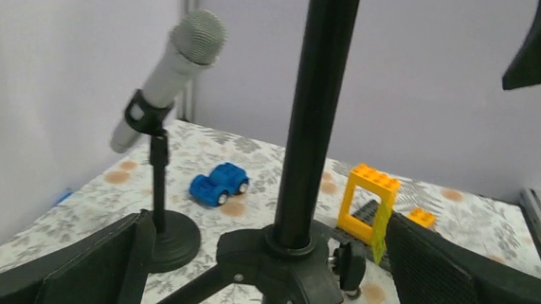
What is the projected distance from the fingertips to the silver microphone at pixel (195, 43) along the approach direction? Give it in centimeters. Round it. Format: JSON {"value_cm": 23}
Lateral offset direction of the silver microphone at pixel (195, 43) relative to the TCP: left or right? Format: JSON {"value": "left"}
